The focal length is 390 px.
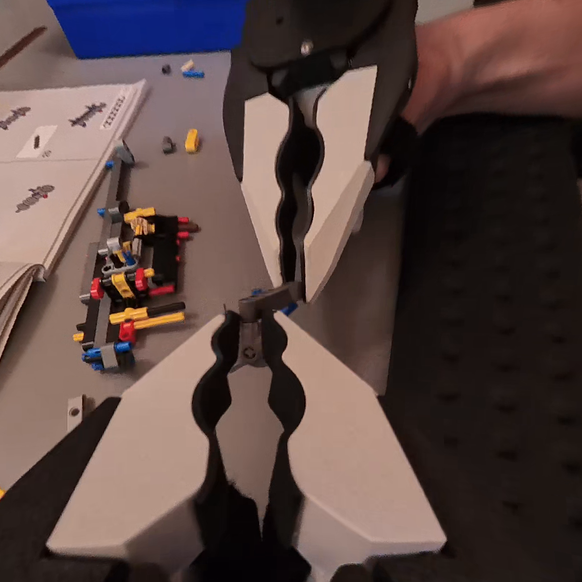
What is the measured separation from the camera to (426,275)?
0.233 m

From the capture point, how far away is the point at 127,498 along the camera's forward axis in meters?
0.063

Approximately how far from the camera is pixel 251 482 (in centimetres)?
17.5

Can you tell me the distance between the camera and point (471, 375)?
0.618 ft

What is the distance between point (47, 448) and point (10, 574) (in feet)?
0.558

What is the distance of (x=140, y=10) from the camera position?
0.467 meters

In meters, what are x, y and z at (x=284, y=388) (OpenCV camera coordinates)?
(-0.002, 0.027, 0.100)

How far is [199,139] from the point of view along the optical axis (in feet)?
1.239

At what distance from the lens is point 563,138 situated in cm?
31.3

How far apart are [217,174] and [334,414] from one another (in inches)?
11.35

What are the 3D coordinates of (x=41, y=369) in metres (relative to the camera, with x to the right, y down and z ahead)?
(-0.153, 0.049, 0.221)

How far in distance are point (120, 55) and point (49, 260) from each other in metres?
0.339

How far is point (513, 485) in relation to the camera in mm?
155

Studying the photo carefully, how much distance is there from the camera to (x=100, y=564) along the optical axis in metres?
0.052

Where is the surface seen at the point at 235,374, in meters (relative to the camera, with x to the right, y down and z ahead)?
(-0.033, 0.049, 0.215)
